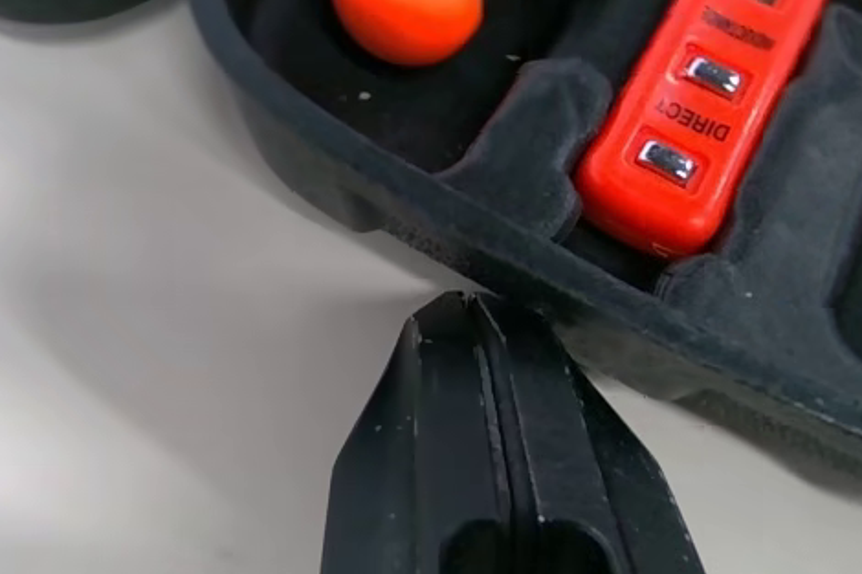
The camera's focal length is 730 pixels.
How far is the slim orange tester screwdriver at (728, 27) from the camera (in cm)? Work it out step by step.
Real size: about 1.9 cm
Endpoints: (676, 3), (797, 60)
Size in the image = sqrt((797 - 676)^2 + (60 - 3)^2) = 134 px
Depth = focal length * real size / size in the image = 730 * 1.9 / 134 = 10.4 cm
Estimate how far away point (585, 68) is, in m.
0.10
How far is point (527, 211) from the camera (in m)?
0.09
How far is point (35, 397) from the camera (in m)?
0.10
